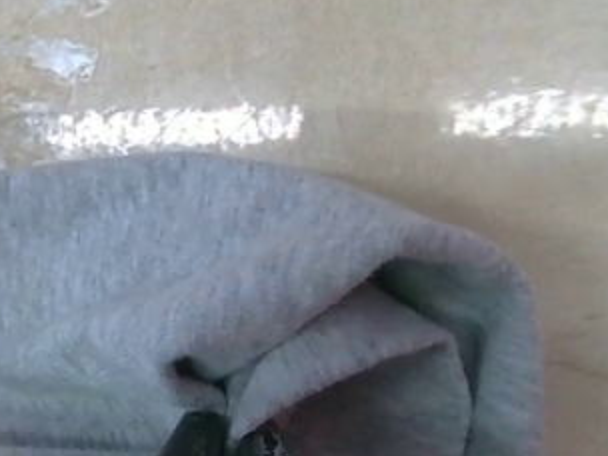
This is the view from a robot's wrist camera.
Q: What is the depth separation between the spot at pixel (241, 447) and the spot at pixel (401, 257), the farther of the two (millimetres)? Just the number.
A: 25
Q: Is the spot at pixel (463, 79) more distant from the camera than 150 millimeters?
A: Yes
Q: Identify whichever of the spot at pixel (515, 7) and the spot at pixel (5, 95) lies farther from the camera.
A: spot at pixel (5, 95)
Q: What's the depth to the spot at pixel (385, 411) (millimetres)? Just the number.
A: 155
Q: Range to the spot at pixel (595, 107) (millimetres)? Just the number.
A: 177
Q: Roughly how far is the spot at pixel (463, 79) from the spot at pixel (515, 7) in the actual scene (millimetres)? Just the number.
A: 18
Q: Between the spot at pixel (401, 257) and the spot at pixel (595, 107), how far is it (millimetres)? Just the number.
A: 63
